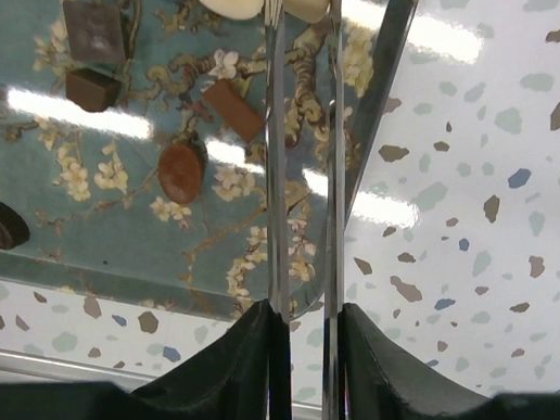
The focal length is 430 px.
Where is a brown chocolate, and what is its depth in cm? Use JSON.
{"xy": [245, 122], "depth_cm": 23.4}
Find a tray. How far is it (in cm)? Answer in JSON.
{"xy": [77, 173], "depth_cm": 25.9}
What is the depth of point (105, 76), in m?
0.232
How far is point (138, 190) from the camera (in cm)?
26.6
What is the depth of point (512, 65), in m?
0.255
